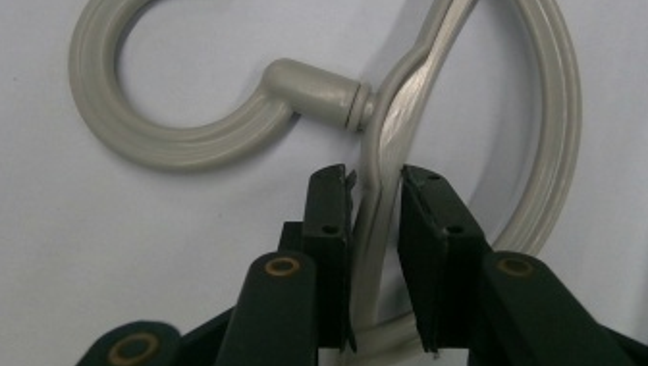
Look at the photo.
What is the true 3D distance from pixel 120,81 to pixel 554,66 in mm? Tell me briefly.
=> Roughly 115mm.
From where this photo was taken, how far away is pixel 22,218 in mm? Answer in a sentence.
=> That's 109mm.
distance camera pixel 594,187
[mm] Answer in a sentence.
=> The camera is 112mm from pixel 594,187.
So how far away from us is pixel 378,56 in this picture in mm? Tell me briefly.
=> Around 116mm.
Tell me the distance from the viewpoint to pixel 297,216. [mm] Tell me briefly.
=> Depth: 109mm.
